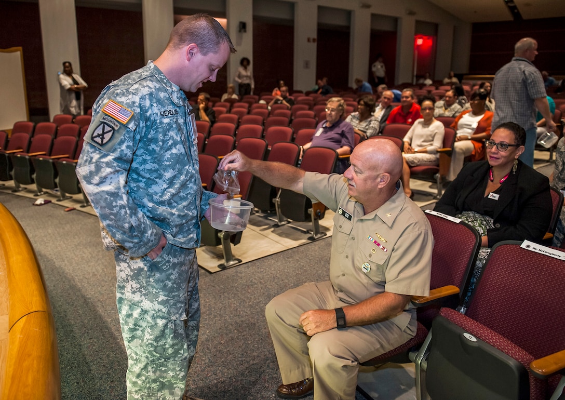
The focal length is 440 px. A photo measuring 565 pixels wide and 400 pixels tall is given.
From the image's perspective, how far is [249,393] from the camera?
76.0 inches

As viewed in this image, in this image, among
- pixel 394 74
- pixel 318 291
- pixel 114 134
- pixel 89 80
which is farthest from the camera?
pixel 394 74

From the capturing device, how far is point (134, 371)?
1521 millimetres

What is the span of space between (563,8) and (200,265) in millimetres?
17954

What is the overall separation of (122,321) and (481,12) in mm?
19461

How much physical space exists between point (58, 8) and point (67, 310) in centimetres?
950

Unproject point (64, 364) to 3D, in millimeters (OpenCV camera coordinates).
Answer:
(-1068, 804, 2135)

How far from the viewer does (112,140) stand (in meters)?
1.24

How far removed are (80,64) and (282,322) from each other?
12.0m

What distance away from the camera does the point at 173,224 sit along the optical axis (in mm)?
1419

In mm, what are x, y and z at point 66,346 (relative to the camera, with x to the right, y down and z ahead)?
(-1130, 767, 2281)

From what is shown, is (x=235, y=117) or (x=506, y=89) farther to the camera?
(x=235, y=117)

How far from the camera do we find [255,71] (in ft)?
47.8

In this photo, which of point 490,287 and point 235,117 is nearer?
point 490,287

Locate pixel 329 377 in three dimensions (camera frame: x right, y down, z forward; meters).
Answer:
(0.17, 0.63, 1.54)

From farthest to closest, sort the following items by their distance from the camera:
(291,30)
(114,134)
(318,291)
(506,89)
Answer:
(291,30) → (506,89) → (318,291) → (114,134)

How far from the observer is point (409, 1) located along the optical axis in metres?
16.5

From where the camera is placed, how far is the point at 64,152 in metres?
5.38

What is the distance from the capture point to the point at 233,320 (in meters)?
2.52

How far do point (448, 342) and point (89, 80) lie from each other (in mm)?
12536

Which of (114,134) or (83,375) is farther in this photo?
(83,375)

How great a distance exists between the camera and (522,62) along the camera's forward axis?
12.0 feet

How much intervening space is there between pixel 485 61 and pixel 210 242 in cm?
1923
